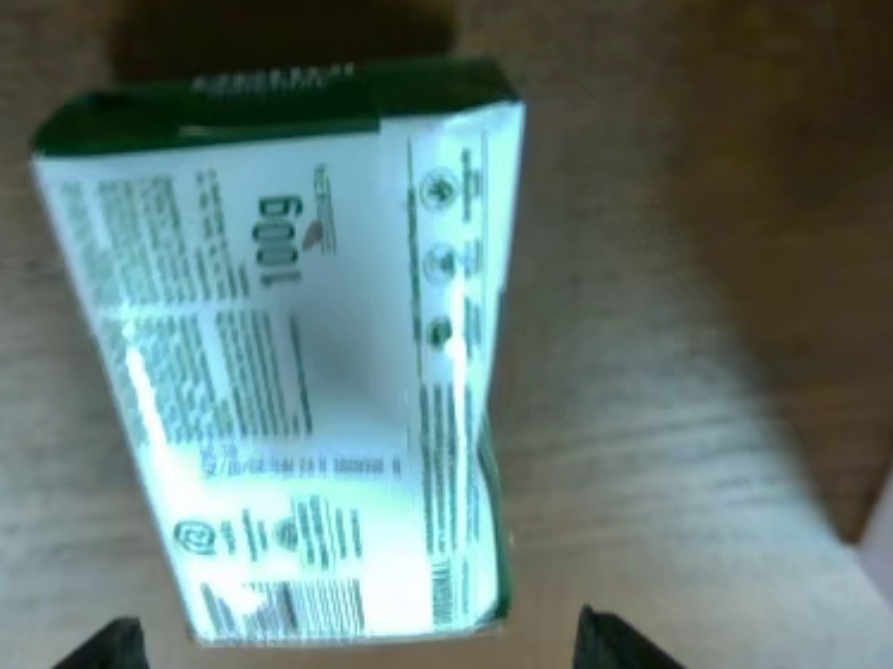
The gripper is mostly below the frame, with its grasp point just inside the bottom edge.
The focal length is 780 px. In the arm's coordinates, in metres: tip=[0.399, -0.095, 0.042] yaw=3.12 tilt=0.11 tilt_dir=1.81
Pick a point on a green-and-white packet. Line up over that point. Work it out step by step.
Green-and-white packet: pixel (286, 382)
Going straight down, the gripper lands at: (361, 530)
Gap right in the image ≈ -0.010 m
Gap up in the image ≈ 0.026 m
Image right, in the arm's axes = (cos(yaw), sin(yaw)) = (cos(3.12), sin(3.12)) = (-1.000, 0.022)
Image up, in the arm's axes = (-sin(yaw), cos(yaw)) = (-0.022, -1.000)
Move = gap right × image right + gap up × image up = -0.010 × (-1.000, 0.022) + 0.026 × (-0.022, -1.000) = (0.009, -0.026) m
Target = tip + move = (0.399, -0.095) + (0.009, -0.026) = (0.408, -0.121) m
Distance to move = √(0.009² + (-0.026)²) = 0.028 m
Already lined up (within 0.02 m)? 0.028 ≥ 0.02, so no
